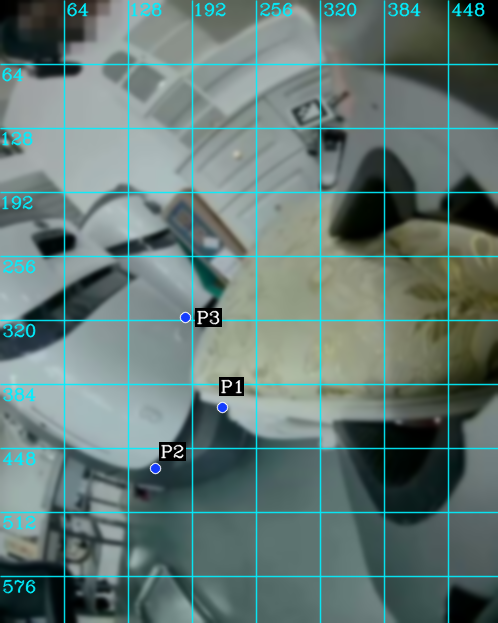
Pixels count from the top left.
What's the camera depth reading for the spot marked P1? roughly 0.415 m
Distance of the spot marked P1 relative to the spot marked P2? roughly 0.280 m
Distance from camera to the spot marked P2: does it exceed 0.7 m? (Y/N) N
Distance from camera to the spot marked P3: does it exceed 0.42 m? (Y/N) Y
